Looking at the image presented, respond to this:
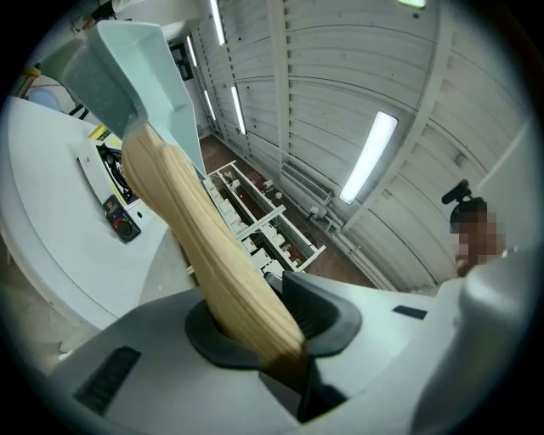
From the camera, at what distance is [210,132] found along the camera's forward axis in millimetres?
5248

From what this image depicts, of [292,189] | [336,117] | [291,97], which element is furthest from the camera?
[292,189]

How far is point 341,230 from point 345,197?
1.05m

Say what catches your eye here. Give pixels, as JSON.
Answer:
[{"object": "pan", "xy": [136, 76]}]

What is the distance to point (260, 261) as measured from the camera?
6.232 feet

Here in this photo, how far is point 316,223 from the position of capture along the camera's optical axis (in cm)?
277.7

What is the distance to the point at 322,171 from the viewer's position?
2258mm

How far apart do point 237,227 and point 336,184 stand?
1.93 m

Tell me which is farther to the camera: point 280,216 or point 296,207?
point 296,207

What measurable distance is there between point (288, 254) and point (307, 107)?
7.869ft

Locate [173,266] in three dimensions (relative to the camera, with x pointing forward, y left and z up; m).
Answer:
(1.523, 1.401, -0.755)

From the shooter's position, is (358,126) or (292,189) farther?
(292,189)

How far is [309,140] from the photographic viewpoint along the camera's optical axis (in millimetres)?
2052

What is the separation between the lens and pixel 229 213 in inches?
92.94

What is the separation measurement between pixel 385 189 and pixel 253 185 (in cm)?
232.9

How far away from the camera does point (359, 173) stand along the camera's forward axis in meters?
1.25

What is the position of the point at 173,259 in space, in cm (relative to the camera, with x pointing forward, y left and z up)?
(163.1, 148.2, -69.5)

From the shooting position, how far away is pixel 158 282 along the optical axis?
1.07 meters
